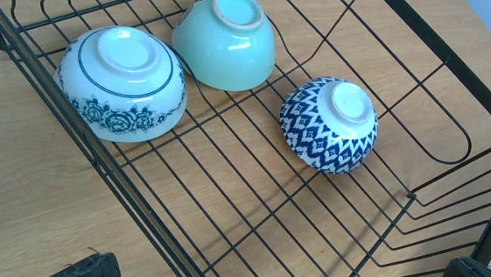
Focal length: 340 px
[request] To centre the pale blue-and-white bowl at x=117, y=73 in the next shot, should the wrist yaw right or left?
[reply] left
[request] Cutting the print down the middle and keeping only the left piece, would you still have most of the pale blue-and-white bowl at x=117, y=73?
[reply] yes
